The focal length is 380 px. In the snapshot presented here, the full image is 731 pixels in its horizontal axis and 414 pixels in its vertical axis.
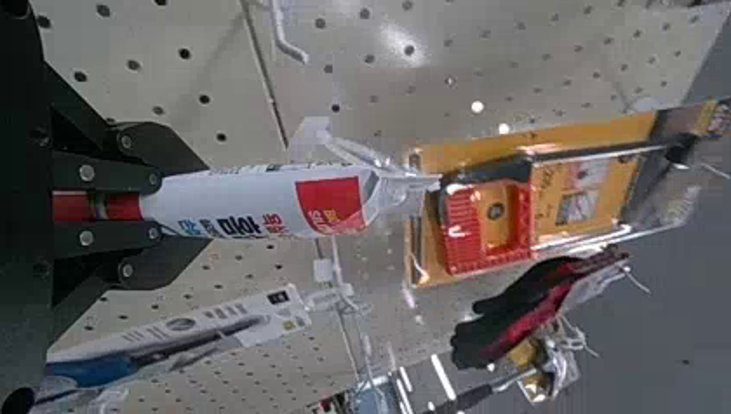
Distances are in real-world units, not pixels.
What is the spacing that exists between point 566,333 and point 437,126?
435 millimetres

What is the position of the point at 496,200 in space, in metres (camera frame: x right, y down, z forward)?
(0.096, -0.004, 0.276)

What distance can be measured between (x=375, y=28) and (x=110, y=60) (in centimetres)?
15.7

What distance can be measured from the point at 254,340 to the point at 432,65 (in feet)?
0.793

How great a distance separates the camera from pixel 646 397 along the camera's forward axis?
63.16 inches

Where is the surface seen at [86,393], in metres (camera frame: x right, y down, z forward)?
(-0.186, 0.125, 0.251)

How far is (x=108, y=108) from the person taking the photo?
0.228m

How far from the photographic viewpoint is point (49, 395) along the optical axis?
23.3 cm

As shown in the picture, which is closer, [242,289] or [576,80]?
[576,80]

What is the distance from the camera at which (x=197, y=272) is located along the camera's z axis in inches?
13.07

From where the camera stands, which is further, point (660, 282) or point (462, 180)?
point (660, 282)

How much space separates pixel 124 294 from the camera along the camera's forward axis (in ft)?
1.053

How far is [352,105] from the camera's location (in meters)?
0.276

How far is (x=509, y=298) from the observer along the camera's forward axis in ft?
1.261

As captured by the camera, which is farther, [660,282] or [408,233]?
[660,282]

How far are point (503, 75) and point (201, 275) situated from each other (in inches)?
12.08

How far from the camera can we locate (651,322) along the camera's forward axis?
1513 mm
